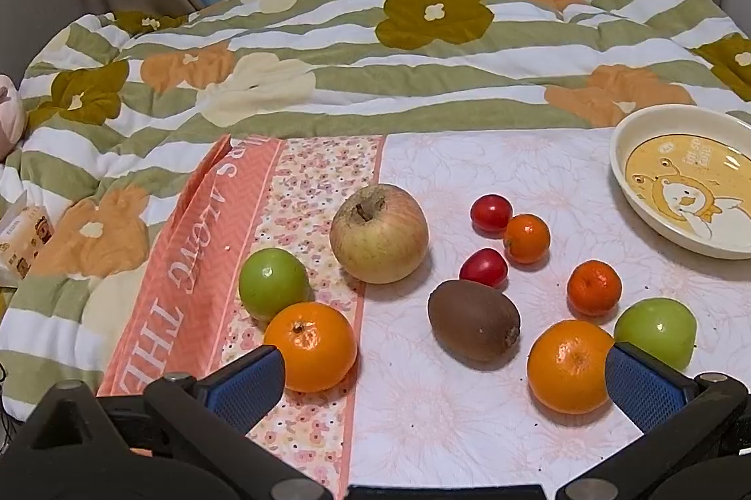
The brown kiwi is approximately 6.1cm in width.
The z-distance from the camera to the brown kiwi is 31.2cm.
